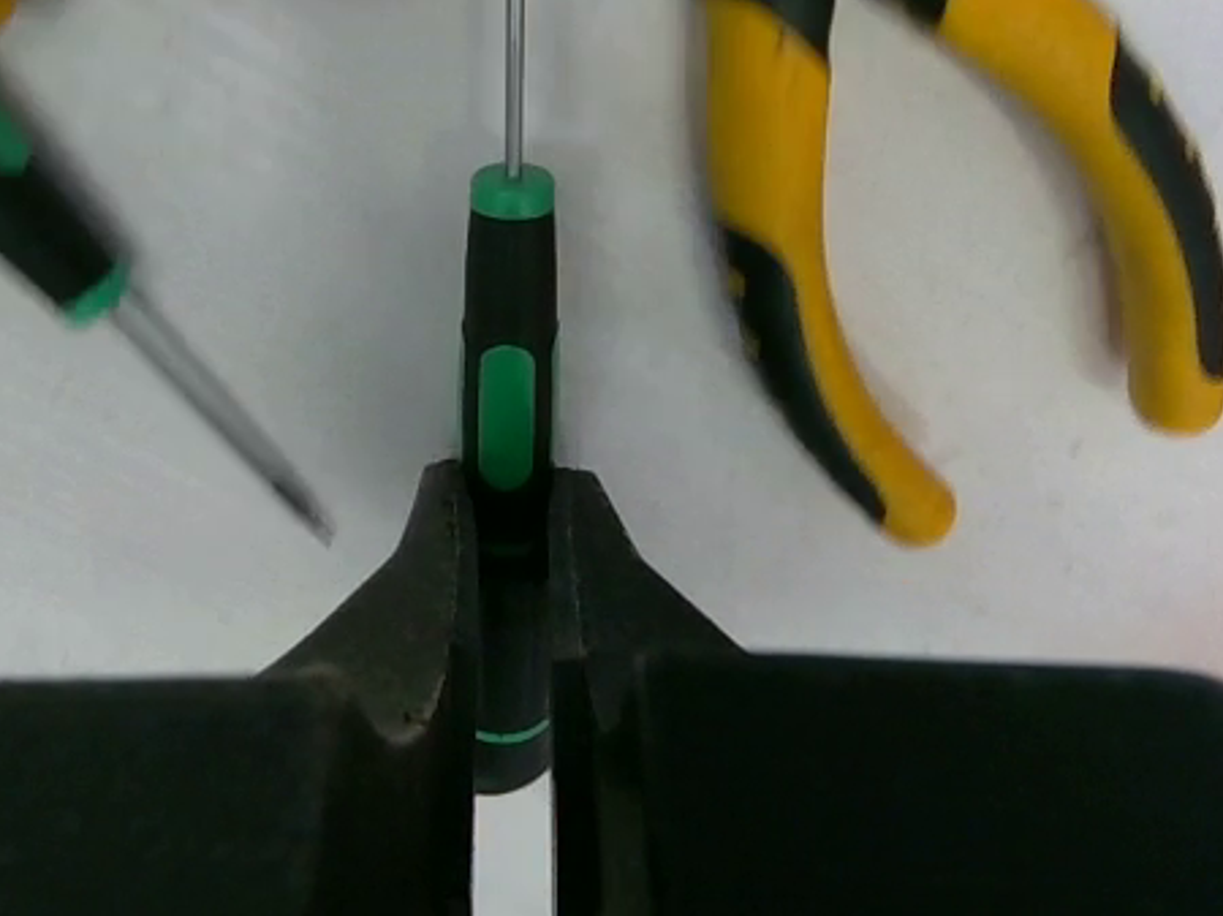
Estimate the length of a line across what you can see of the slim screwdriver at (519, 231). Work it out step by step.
Actual size ≈ 1.0 cm
Edge pixels: (468, 231), (555, 231)
Apparent size = 555 - 468 = 87 px
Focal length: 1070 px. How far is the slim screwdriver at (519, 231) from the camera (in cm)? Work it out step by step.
Distance = focal length × actual size / apparent size = 1070 × 1.0 / 87 = 12.3 cm
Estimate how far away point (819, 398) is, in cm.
13.7
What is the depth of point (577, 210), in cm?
13.6
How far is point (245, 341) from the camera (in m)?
0.142
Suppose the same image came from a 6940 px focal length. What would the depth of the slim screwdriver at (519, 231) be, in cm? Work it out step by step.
Distance = focal length × actual size / apparent size = 6940 × 1.0 / 87 = 79.8 cm
